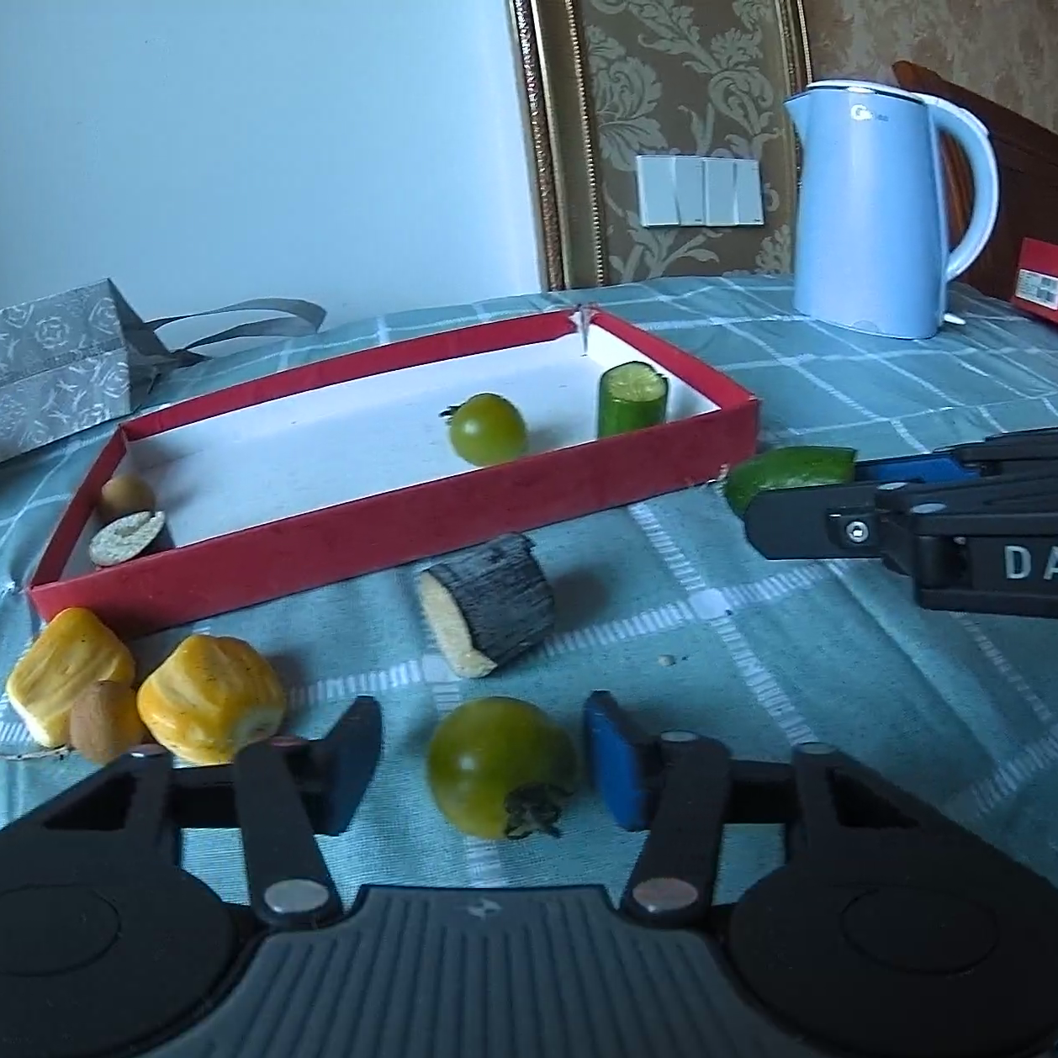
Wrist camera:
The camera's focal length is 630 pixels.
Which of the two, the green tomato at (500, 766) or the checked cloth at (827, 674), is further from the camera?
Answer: The checked cloth is further.
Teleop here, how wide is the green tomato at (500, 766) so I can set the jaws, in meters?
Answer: It measures about 0.033 m.
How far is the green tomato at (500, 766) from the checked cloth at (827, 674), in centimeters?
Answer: approx 11.1 cm
